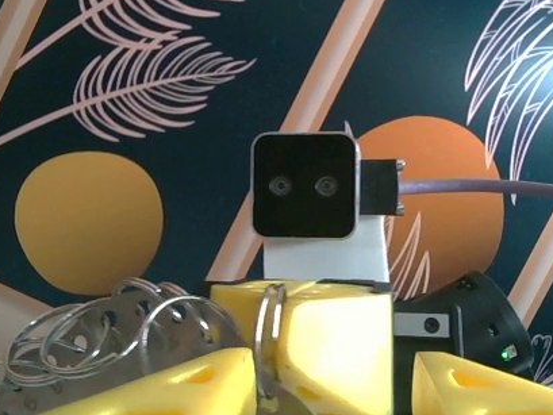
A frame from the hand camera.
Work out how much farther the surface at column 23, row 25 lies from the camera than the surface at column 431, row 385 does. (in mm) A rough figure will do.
560
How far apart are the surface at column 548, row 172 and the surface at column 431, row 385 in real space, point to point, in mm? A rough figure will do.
643
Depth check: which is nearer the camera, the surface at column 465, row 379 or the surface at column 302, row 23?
surface at column 465, row 379
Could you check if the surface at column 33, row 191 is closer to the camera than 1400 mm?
Yes
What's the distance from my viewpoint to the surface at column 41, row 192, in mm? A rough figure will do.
667
